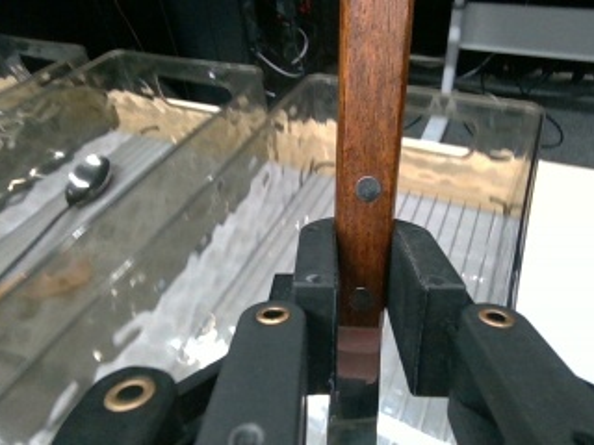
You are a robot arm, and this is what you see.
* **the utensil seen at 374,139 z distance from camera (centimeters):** 8.5
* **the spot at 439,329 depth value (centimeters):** 7.3
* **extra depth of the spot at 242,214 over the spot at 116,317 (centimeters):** 7.2
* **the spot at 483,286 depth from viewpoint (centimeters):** 23.4
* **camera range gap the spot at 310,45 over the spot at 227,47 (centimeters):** 29.3
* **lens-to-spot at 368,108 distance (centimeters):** 8.3
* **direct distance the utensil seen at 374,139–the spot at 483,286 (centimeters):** 18.5
